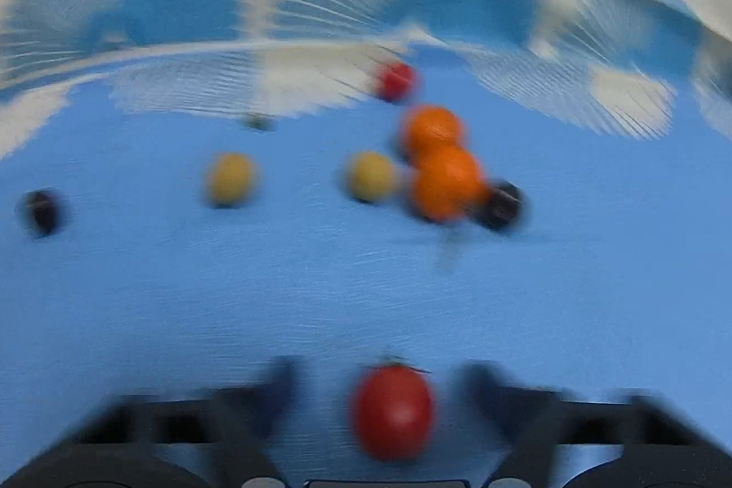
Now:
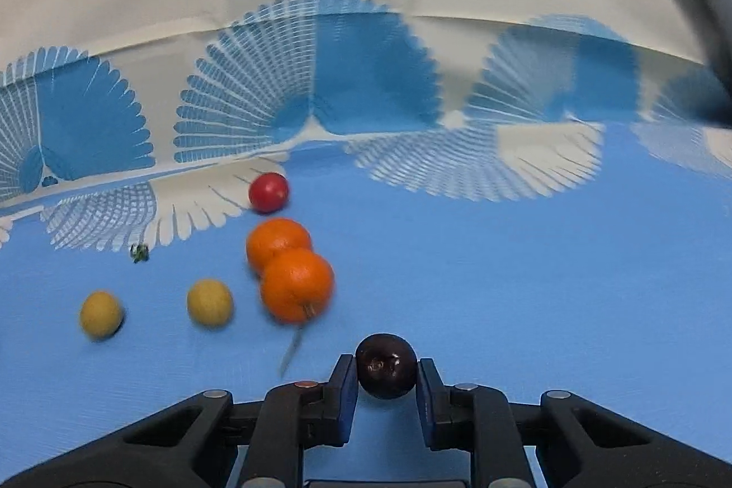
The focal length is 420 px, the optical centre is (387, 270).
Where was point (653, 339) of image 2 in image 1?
[722, 272]
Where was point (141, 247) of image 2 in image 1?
[256, 115]
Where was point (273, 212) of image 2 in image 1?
[399, 101]
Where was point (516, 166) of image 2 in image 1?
[604, 105]
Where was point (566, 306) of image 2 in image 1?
[662, 231]
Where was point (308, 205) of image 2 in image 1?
[431, 100]
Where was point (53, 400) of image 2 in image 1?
[171, 272]
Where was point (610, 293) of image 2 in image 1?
[690, 229]
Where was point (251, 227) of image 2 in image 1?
[378, 111]
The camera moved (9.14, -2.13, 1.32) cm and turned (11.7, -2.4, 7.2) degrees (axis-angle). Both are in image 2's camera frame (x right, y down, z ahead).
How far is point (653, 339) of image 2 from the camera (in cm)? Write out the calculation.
Same point in image 1: (722, 272)
Lens distortion: too large to triangulate
Depth by eye ≈ 19.2 cm
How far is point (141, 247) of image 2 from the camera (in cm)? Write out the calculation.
Same point in image 1: (256, 115)
Lens distortion: too large to triangulate
Depth by eye ≈ 26.6 cm
